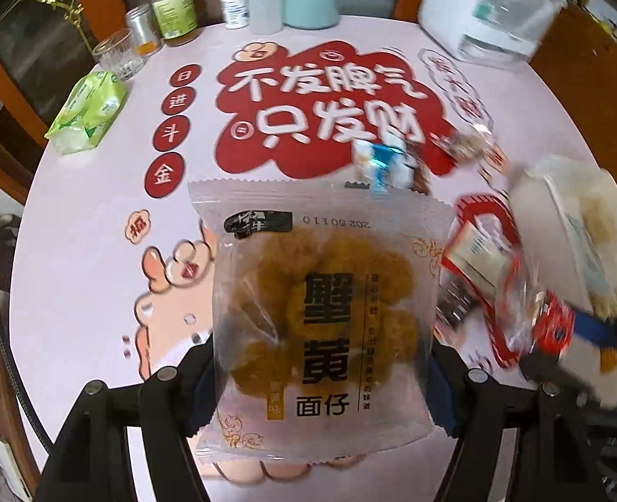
How far does the pink printed tablecloth at <97, 223> lie from the point of view of this shot? No need to be exact. Don't use digits.

ten inches

How far is the pink printed tablecloth at <97, 223> to the spot at pixel <125, 331>? No need to be exact. Don't use digits.

six inches

What's the camera depth reading for the spot at pixel <125, 331>? No need to be exact. Don't use digits.

nine inches

Compute the depth of the spot at pixel <317, 478> in camera coordinates. No need to be exact. Don't use digits.

eight inches

Is the camera closer to the spot at pixel <235, 31> than to the spot at pixel <186, 199>?

no

Can you tell how far the spot at pixel <485, 83> is from the camera? No need to be exact. Don't use digits.

fifteen inches

